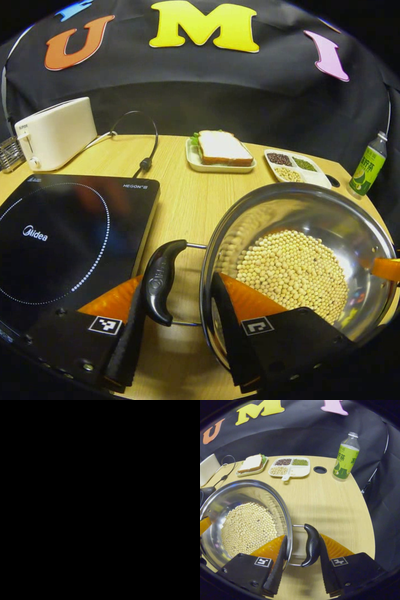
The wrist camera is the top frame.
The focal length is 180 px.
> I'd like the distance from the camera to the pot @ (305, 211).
About 20.2 centimeters.
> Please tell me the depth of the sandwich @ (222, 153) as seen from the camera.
About 33.1 centimeters.
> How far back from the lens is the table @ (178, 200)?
About 26.7 centimeters.
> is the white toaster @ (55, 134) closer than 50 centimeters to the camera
Yes.
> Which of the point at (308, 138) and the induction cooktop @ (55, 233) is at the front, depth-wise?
The induction cooktop @ (55, 233).
